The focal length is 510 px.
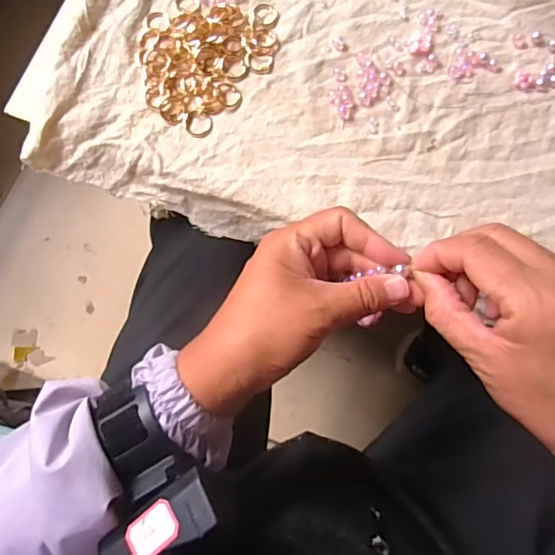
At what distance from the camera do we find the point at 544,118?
42.1 cm

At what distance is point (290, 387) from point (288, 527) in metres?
0.543

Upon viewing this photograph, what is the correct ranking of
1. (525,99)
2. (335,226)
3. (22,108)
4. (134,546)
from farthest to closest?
(525,99) → (22,108) → (335,226) → (134,546)

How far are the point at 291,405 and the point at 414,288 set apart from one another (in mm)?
614

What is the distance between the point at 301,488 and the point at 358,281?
160 mm

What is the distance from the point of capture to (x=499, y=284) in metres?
0.258

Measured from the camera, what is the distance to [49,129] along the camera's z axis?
375 millimetres

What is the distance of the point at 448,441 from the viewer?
48.4 centimetres

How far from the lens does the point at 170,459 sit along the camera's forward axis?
0.289 m

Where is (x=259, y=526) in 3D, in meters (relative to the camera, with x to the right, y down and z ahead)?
(-0.012, 0.152, 0.345)

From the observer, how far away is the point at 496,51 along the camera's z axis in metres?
0.426

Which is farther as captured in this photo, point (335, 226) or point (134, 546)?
point (335, 226)

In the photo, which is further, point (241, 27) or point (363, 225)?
point (241, 27)

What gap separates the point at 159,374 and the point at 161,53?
265mm

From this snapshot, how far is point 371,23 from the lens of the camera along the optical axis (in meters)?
0.419

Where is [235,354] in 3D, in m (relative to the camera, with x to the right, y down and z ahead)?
(-0.024, 0.040, 0.283)

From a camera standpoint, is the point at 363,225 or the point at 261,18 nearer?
the point at 363,225

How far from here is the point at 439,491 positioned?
47.4 centimetres

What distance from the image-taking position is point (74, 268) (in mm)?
892

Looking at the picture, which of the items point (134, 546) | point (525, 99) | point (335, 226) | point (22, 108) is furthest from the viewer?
point (525, 99)

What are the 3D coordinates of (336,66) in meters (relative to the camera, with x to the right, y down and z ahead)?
(0.049, -0.180, 0.413)

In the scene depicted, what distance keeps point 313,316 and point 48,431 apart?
15.4cm

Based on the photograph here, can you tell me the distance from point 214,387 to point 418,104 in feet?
0.936
